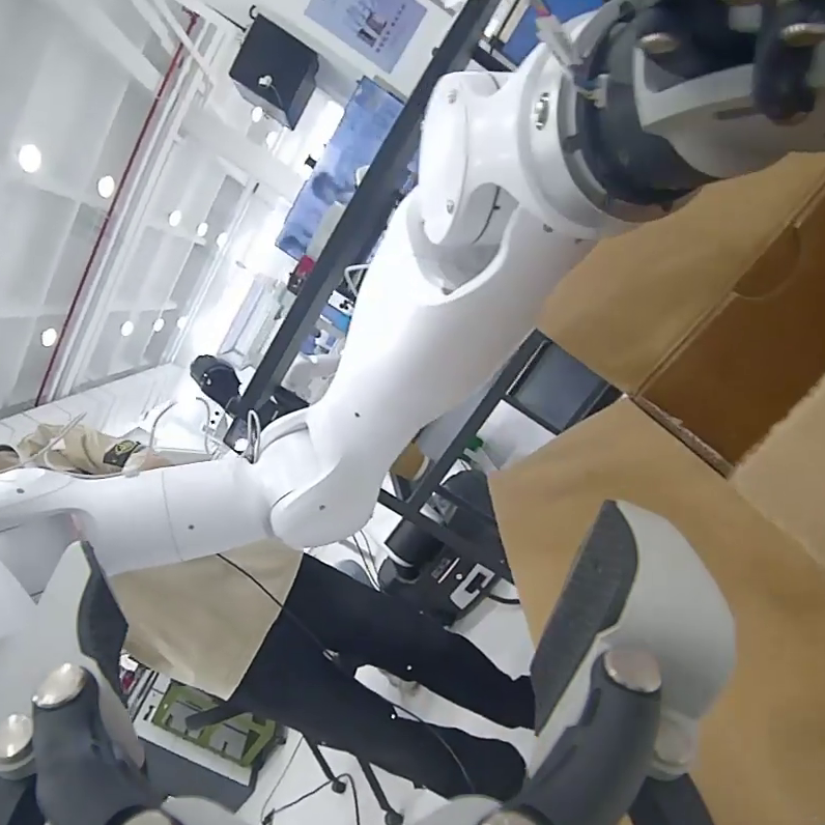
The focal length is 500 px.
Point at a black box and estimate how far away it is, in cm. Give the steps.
Pixel: (276, 70)
Edges: (253, 104), (296, 39)
Span in the image = sqrt((296 - 253)**2 + (104 - 39)**2) = 78 px
Actual span ~ 42.0 cm
Distance from the camera = focal length * actual span / span in the image = 500 * 42.0 / 78 = 269.2 cm
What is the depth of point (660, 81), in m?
0.129
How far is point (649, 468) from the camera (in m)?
0.285
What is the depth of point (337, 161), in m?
2.673
